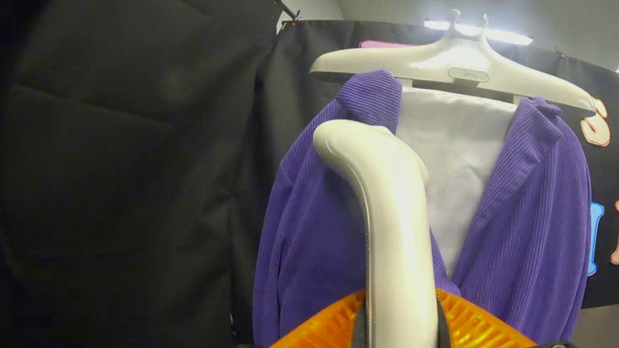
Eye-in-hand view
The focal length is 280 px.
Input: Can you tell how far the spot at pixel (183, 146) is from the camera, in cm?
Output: 71.2
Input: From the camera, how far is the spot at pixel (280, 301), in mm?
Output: 271
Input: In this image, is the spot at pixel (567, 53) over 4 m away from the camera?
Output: No.
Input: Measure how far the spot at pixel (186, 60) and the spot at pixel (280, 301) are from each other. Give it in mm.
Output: 714
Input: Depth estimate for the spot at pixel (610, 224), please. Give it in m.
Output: 0.501
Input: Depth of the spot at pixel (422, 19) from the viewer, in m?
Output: 2.298
